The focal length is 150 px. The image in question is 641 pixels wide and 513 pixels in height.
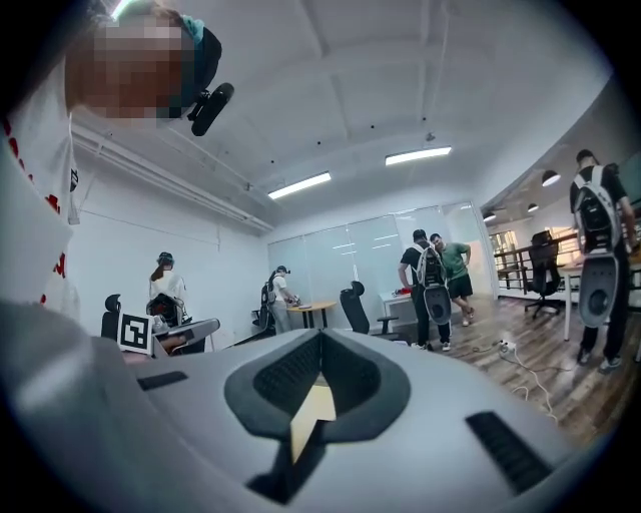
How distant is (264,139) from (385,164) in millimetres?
2592

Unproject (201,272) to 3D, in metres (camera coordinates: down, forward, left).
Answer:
(0.312, 2.302, 2.123)

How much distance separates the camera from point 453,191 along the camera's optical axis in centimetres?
258.7

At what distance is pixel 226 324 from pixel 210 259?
4.283ft

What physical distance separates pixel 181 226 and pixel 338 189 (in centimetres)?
334.9

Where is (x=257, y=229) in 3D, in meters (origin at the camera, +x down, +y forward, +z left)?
(-0.681, 3.962, 1.714)

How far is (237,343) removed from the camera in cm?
264.5

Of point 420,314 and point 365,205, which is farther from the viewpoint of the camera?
point 365,205

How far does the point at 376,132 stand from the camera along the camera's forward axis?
2246 millimetres

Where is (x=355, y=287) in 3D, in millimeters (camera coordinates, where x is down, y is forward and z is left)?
(326, 1481, -351)

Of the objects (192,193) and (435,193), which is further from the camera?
(435,193)

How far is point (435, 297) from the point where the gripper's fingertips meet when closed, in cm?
189.4

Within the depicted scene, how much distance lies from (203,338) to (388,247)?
10.437 ft

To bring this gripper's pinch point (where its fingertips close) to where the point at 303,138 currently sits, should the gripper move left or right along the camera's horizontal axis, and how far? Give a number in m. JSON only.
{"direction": "left", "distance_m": 0.290}

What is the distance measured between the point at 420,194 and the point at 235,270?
437.8 centimetres

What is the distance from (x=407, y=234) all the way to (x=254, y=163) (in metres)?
3.491

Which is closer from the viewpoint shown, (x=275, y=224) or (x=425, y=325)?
(x=425, y=325)

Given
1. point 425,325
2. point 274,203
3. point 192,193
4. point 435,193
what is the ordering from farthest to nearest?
point 274,203
point 435,193
point 192,193
point 425,325

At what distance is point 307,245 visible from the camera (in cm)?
353.9

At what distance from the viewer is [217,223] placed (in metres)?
2.802

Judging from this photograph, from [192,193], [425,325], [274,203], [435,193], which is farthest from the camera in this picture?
[274,203]

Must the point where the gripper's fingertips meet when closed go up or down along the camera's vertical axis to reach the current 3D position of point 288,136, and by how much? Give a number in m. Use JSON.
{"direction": "up", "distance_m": 2.175}

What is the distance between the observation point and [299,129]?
7.142 ft

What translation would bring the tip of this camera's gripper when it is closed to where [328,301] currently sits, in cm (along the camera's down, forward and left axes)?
(94.2, 304.6, -17.5)

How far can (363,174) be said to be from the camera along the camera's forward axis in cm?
332.0

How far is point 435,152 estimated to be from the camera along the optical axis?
177.3cm

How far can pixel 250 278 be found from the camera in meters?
3.405
